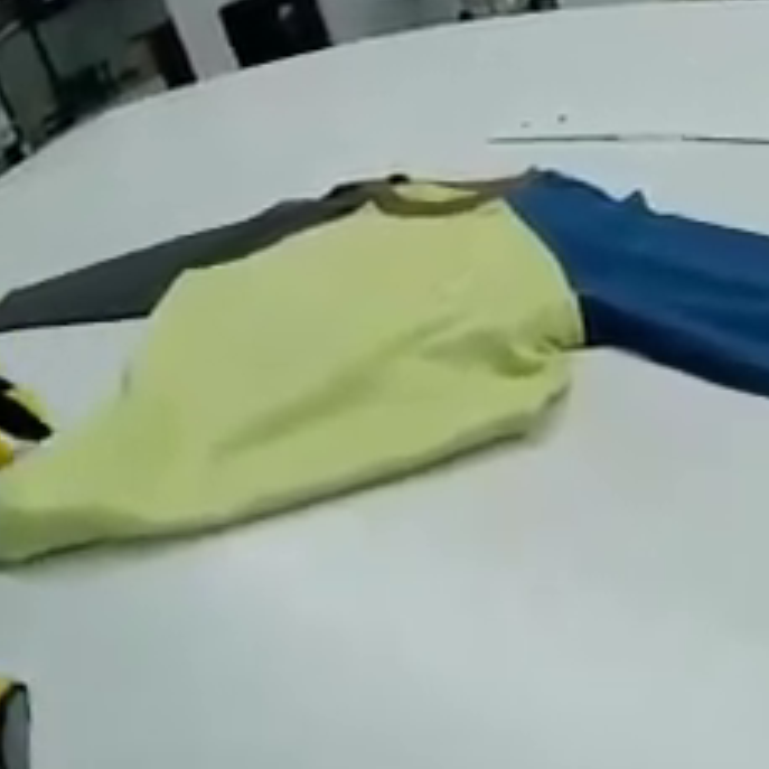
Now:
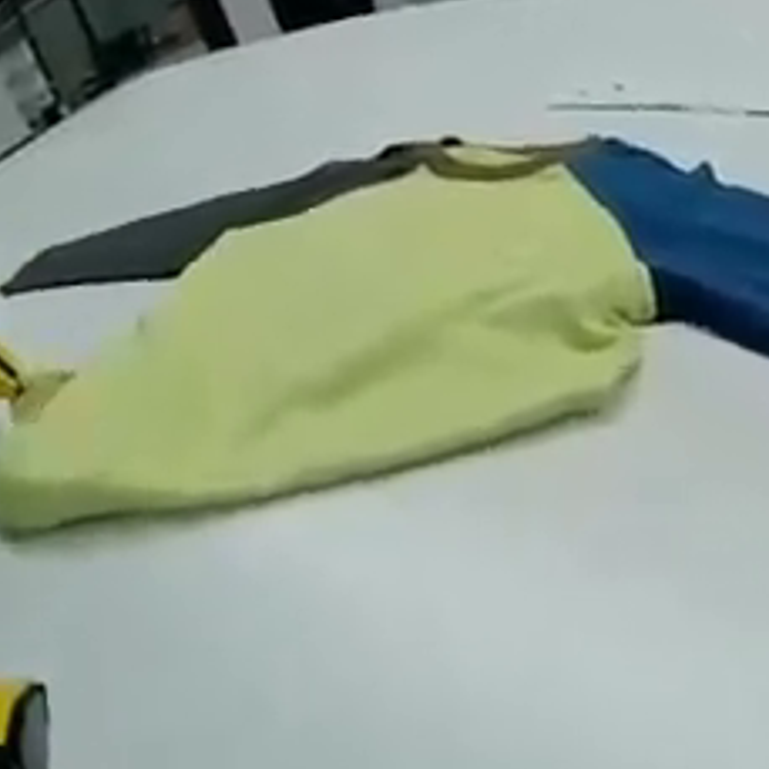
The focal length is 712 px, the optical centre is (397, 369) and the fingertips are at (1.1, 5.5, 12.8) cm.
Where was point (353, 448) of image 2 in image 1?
[304, 476]
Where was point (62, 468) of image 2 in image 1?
[47, 499]
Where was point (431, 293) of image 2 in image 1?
[376, 328]
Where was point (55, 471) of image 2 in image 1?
[42, 502]
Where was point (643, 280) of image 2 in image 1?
[572, 308]
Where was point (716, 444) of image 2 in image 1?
[639, 459]
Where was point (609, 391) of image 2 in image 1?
[537, 415]
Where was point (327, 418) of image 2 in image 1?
[282, 447]
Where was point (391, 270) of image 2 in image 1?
[338, 306]
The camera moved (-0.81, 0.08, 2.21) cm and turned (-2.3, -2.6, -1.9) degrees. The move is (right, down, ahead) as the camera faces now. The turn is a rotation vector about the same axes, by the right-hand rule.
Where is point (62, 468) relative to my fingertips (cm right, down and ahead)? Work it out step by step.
In image 1: (47, 499)
Lens distortion: too large to triangulate
Depth ≈ 29.4 cm
Right of the camera ≈ -15.1 cm
Down from the camera ≈ 4.5 cm
Offset = (right, down, depth) - fingertips = (-15.1, 4.5, 29.4) - (1.1, 5.5, 12.8) = (-16.2, -1.0, 16.6) cm
If I closed now, would that point be between the fingertips? no
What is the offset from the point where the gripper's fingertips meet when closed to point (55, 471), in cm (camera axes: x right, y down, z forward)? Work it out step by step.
In image 1: (42, 502)
Lens distortion: too large to triangulate
Depth ≈ 29.4 cm
Right of the camera ≈ -15.5 cm
Down from the camera ≈ 4.6 cm
Offset = (right, down, depth) - fingertips = (-15.5, 4.6, 29.4) - (1.1, 5.5, 12.8) = (-16.6, -0.9, 16.6) cm
If I closed now, would that point be between the fingertips? no
